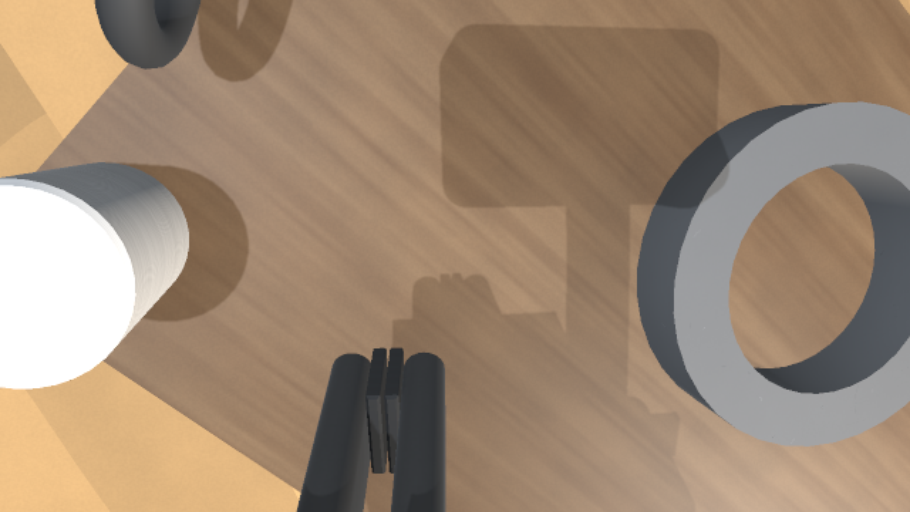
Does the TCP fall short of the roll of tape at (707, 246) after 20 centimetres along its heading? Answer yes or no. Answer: no
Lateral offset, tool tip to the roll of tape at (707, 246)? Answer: 9.0 centimetres to the right
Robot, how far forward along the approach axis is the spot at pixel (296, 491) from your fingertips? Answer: about 5.3 centimetres
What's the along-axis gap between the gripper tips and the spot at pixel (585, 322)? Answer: about 8.6 centimetres
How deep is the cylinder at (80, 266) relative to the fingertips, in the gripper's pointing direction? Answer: about 1.3 centimetres
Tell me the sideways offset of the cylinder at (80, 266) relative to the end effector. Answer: 6.1 centimetres to the left
